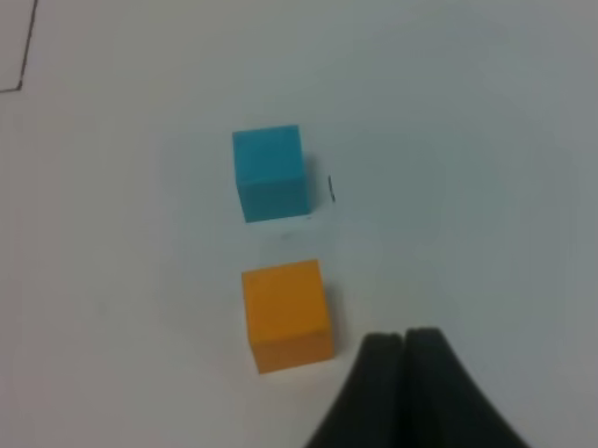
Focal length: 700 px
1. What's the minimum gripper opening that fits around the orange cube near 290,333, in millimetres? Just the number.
39
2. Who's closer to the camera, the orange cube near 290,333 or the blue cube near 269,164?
orange cube
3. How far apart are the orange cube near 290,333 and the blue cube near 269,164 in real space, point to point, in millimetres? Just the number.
108
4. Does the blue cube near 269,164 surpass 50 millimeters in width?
No
